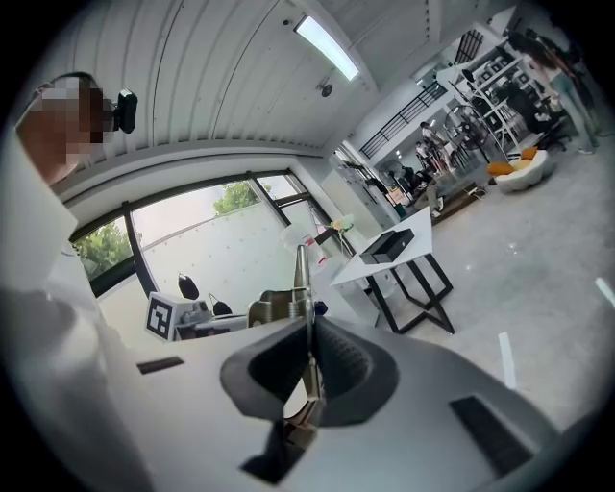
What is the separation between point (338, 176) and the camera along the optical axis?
221.8 cm

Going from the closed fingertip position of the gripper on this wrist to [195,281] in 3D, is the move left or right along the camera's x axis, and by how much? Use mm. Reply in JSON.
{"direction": "left", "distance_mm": 1104}

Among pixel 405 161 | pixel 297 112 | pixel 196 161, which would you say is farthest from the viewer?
pixel 405 161

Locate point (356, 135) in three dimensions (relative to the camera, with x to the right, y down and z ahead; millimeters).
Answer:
(2104, -5180, 5801)

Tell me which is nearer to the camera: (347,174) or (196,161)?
(196,161)

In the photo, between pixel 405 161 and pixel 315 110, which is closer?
pixel 315 110

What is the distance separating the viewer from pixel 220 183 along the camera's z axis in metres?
1.735

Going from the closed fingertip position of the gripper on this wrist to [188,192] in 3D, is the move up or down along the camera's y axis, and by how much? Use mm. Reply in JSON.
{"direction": "up", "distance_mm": 690}

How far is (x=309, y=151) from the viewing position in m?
2.884

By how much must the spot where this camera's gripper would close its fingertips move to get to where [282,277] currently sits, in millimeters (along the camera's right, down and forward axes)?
(-349, 351, 1576)

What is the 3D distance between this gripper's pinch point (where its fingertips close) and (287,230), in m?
1.279

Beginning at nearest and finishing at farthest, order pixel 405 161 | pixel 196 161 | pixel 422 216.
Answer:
1. pixel 422 216
2. pixel 196 161
3. pixel 405 161

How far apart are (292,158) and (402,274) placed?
2.688 meters

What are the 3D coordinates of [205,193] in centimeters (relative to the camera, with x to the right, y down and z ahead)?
(-138.5, -64.8, 157.6)

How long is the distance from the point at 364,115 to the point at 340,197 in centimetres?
229.9

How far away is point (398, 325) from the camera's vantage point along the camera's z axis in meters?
1.106

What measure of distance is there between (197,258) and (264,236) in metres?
0.822

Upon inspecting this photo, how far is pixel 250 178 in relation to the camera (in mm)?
2021

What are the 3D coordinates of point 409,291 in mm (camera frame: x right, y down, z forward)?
(1079, 532, 1375)

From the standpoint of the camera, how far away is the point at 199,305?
0.693ft

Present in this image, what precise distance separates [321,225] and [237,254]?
162.8cm

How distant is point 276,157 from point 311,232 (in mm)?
1435

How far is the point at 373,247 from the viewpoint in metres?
0.872

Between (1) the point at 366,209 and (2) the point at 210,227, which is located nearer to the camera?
(2) the point at 210,227

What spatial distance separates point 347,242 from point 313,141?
2.407m

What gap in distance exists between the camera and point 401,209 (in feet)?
10.358

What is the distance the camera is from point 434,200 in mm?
2135
